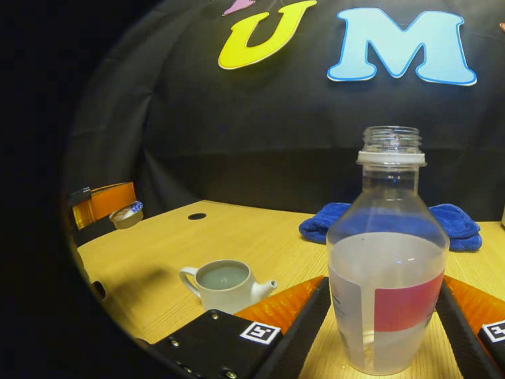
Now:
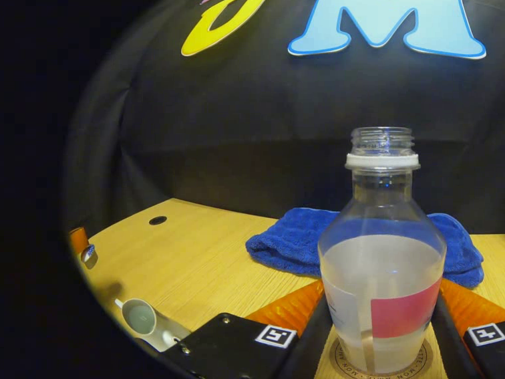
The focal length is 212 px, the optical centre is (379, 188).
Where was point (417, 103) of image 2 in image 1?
[426, 121]
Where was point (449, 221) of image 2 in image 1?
[453, 208]
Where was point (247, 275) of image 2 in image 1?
[301, 249]
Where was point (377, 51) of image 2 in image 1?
[397, 80]
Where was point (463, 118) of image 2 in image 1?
[460, 131]
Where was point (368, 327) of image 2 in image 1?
moved
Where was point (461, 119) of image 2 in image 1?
[459, 132]
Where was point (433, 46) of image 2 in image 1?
[438, 77]
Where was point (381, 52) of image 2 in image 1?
[399, 81]
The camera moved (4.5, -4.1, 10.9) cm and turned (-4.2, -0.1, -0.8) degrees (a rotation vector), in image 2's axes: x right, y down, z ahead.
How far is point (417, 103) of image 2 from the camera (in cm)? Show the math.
Match in image 1: (426, 121)
Lens distortion: too large to triangulate
Depth: about 31.0 cm
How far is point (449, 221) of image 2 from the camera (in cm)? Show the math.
Match in image 1: (453, 208)
Lens distortion: too large to triangulate
Depth: about 33.3 cm
